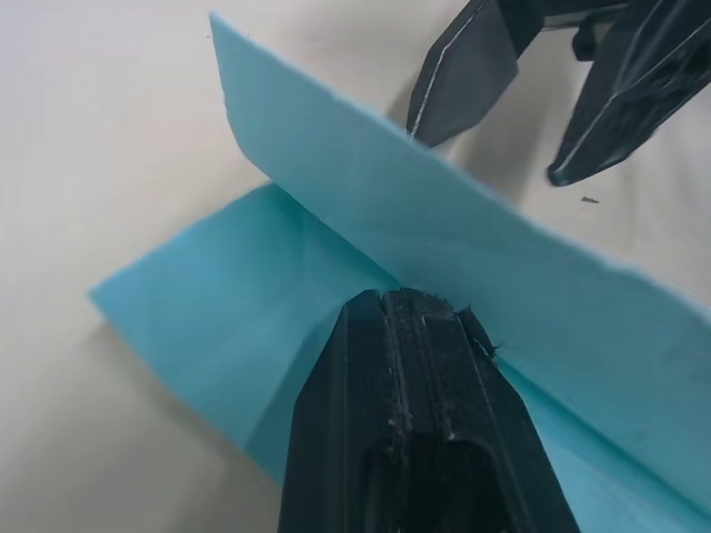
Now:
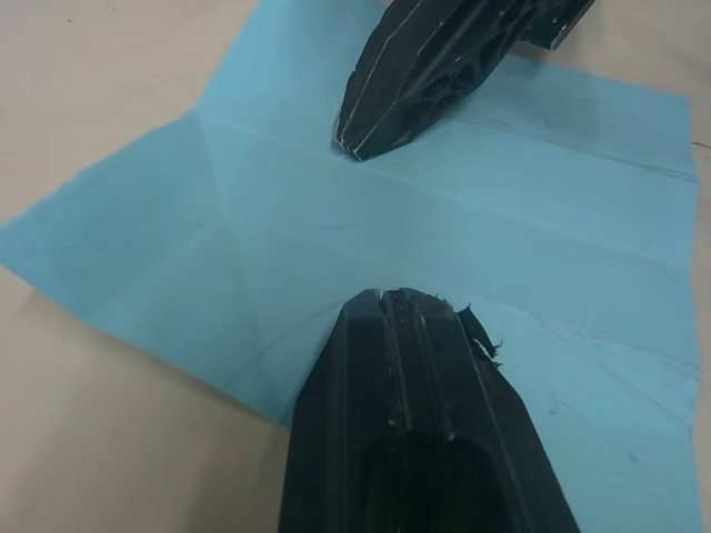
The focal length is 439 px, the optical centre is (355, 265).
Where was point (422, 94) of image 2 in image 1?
moved
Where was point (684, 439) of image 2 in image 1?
out of view
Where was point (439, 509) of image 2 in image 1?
on the gripper
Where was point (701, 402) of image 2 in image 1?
out of view
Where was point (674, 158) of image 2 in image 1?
out of view
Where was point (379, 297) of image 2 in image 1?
on the gripper
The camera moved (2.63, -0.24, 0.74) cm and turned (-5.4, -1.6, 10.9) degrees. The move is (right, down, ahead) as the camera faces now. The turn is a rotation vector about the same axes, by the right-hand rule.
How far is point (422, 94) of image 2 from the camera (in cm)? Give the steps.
In image 1: it moved, so can't triangulate
Depth ≈ 10.8 cm
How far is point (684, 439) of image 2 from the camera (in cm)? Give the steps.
In image 1: out of view, so can't triangulate
Depth ≈ 8.4 cm
